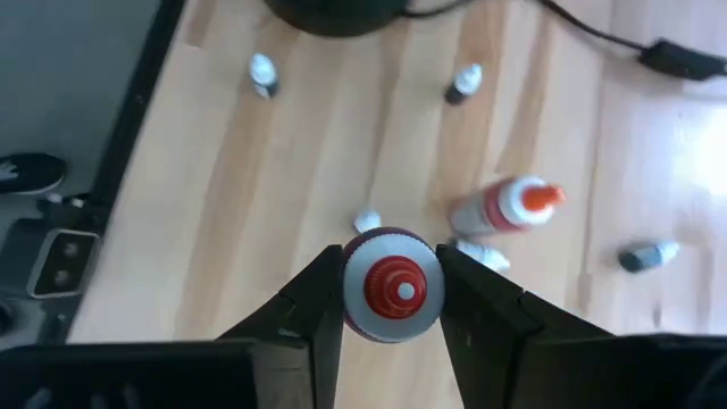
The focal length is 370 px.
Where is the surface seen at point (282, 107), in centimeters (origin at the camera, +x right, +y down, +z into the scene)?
(-6.5, -7.7, 30.2)

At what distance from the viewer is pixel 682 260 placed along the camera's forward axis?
0.319 meters

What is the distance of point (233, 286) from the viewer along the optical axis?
0.910 ft

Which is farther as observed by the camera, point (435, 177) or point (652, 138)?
point (652, 138)

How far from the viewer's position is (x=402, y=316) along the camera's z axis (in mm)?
91

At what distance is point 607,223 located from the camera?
0.316m

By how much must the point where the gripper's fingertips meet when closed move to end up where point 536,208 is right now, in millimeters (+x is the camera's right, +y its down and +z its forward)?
(87, -15, 96)

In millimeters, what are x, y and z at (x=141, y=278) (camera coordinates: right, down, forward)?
(-163, 57, 271)

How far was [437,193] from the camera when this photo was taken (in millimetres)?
305

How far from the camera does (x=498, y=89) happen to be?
32.5 centimetres

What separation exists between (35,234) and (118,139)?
94 mm

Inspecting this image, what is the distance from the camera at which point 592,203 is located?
318mm

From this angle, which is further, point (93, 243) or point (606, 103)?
point (606, 103)

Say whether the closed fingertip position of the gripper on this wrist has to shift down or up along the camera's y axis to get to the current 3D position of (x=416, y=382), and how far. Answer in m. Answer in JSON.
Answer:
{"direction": "down", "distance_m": 0.119}

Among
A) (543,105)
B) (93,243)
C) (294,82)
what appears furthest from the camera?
(543,105)

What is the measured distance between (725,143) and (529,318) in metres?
0.418

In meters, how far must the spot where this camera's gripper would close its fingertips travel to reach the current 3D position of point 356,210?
0.187

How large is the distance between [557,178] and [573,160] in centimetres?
2.3

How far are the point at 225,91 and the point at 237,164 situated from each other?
0.203 feet

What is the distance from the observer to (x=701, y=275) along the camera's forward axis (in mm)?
318

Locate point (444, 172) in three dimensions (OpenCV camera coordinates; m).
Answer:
(0.069, -0.025, 0.308)

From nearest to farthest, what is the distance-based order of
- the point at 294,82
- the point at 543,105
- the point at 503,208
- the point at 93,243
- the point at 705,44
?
the point at 503,208 < the point at 93,243 < the point at 294,82 < the point at 543,105 < the point at 705,44

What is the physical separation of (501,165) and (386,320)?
0.843 ft

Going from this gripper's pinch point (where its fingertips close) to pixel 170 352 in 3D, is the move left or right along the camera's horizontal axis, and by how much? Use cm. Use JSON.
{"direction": "left", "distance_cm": 2.9}

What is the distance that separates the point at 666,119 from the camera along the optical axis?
0.338m

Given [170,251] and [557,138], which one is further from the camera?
[557,138]

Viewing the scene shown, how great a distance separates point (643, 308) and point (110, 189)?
0.440 metres
